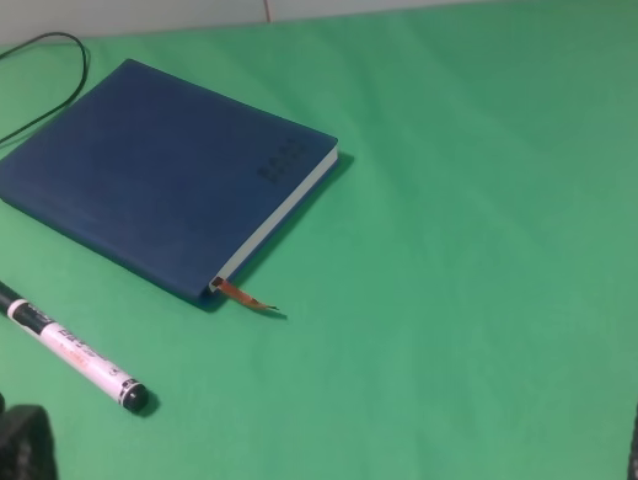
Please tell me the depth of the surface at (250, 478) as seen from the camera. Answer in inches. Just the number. 15.1
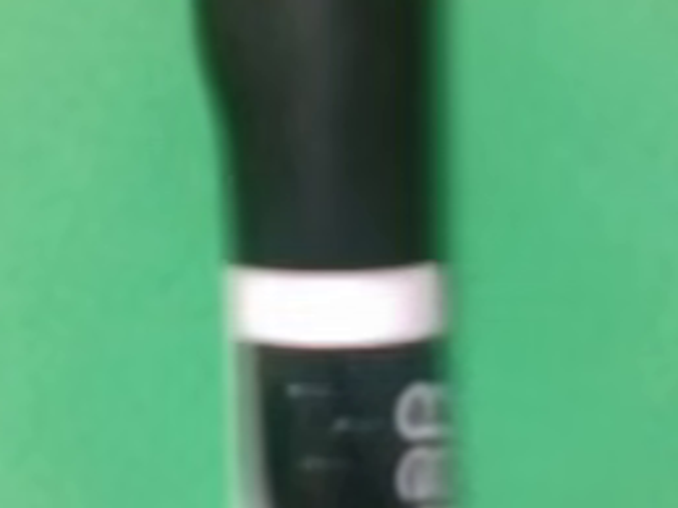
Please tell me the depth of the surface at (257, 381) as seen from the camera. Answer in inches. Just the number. 4.3
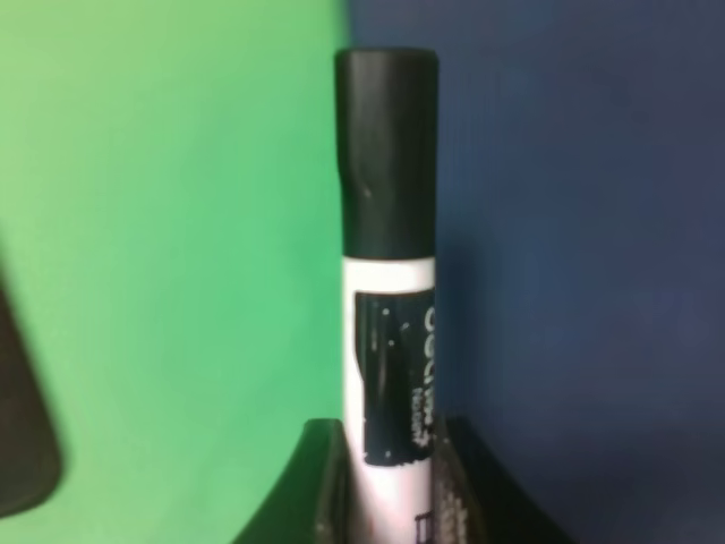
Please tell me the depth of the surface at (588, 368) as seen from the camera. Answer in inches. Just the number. 8.3
